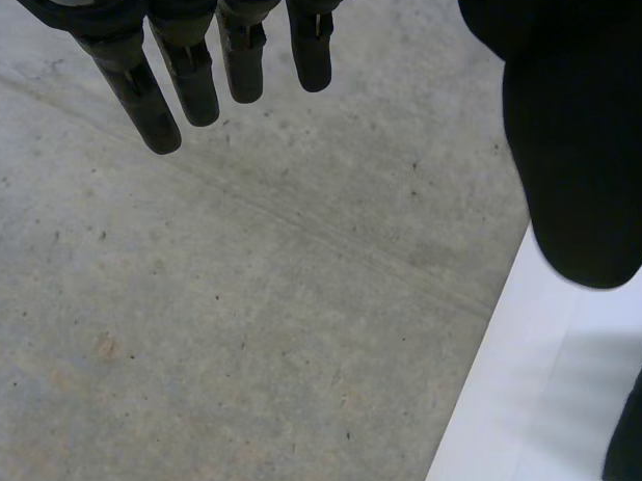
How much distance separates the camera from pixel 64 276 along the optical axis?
51.3 centimetres

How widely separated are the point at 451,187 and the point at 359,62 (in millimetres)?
222

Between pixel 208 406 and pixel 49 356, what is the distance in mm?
204

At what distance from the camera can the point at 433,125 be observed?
0.56m

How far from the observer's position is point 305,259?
1.710 feet

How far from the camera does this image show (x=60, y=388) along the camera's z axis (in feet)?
1.59

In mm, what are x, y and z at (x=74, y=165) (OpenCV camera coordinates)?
(-331, -100, 546)

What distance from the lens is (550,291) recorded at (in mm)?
385

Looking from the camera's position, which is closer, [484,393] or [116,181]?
[484,393]

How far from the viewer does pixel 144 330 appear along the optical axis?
0.50 m

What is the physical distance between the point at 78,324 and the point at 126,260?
3.77 inches

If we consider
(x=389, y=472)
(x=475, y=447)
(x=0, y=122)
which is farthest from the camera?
(x=0, y=122)

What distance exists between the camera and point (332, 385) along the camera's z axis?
19.20 inches

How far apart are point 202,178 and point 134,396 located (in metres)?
0.28

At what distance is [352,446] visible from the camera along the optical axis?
1.552ft

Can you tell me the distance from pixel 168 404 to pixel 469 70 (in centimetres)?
59.9

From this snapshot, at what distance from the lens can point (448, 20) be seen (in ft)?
1.97

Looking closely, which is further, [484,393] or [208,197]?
[208,197]

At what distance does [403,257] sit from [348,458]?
251mm

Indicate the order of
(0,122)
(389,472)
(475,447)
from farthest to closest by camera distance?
(0,122) > (389,472) > (475,447)

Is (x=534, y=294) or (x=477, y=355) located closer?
(x=534, y=294)

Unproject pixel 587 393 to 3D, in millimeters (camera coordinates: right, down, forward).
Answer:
(178, 102, 267)

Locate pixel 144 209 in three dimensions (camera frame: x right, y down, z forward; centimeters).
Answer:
(-23.0, -4.1, 53.4)
